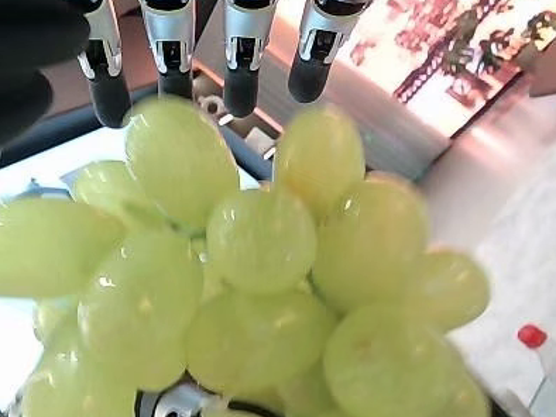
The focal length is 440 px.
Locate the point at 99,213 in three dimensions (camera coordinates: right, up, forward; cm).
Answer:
(-4.0, -0.1, 9.5)

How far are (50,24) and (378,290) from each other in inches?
3.21

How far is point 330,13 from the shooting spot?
14.1cm

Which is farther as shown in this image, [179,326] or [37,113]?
[179,326]

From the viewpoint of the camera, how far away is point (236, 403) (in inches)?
4.62

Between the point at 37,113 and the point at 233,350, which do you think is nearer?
the point at 37,113

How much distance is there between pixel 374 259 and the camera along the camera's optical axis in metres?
0.102

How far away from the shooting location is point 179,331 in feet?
0.305

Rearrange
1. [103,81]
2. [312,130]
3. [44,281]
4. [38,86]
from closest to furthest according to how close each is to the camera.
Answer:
1. [38,86]
2. [44,281]
3. [312,130]
4. [103,81]

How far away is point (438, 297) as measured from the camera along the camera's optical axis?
104 mm

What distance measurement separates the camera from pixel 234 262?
0.094 meters

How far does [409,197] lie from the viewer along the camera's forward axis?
0.350 ft

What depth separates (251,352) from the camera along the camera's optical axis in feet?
0.310

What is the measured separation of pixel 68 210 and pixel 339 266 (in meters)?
0.061

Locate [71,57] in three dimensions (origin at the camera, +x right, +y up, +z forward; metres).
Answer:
(-0.030, 0.022, 0.061)

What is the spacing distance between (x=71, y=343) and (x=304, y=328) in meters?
0.051

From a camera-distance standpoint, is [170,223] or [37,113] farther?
[170,223]

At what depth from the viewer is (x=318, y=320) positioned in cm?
10.0

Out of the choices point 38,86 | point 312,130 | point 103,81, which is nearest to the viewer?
point 38,86

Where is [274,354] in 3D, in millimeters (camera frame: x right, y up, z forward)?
(-1, -31, 96)

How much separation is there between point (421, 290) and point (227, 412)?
6.1cm

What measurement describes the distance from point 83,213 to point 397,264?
0.070 meters

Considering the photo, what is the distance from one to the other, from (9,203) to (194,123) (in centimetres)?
4.4
